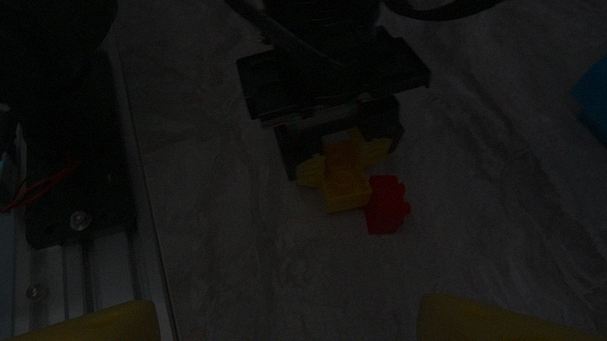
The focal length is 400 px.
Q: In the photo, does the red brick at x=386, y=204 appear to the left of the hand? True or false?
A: False.
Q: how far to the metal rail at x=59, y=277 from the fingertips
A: 22.1 centimeters.
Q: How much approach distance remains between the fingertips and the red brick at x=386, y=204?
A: 16.3 centimeters.
